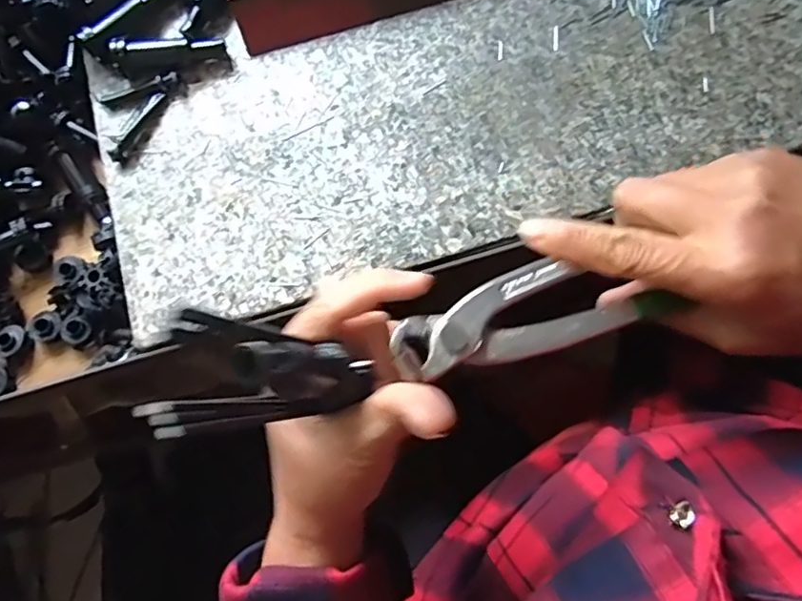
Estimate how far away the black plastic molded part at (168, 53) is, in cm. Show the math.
Edges: (110, 54), (227, 50)
Real span ≈ 7.3 cm
Span in pixels = √((227 - 110)² + (54 - 50)²) = 117 px
Focal length ≈ 580 px
Distance from the camera = focal length · real span / span in pixels = 580 · 7.3 / 117 = 36.2 cm
